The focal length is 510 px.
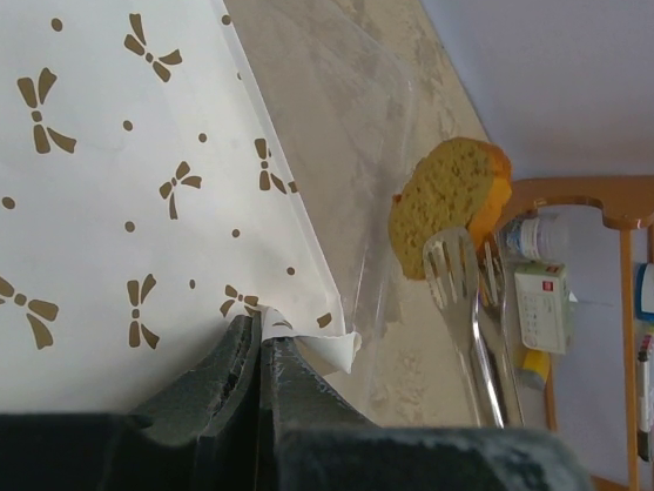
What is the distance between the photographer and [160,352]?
122 millimetres

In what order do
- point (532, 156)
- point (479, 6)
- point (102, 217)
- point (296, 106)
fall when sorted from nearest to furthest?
point (102, 217)
point (296, 106)
point (479, 6)
point (532, 156)

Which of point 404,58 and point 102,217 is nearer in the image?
point 102,217

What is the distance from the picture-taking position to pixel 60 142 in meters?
0.115

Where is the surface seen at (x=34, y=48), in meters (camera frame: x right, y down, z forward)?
(-0.068, -0.046, 0.111)

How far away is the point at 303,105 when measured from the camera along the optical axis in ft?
1.269

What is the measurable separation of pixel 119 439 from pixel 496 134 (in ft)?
2.207

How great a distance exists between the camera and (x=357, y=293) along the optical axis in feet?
1.479

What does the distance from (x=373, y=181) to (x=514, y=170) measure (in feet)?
1.060

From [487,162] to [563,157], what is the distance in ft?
1.180

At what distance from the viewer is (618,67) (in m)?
0.511

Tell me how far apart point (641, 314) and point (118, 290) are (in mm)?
601

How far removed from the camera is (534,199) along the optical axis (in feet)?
2.043

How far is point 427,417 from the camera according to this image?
559 mm

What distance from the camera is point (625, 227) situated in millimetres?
507

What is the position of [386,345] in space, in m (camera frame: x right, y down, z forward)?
(0.056, 0.096, 0.491)

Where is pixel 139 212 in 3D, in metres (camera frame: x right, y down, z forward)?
(-0.047, -0.008, 0.122)

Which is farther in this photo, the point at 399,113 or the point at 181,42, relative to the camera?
the point at 399,113

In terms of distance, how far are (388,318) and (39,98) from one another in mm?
411

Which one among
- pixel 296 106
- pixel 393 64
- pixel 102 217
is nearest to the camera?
pixel 102 217

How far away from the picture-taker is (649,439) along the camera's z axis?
60.5 cm
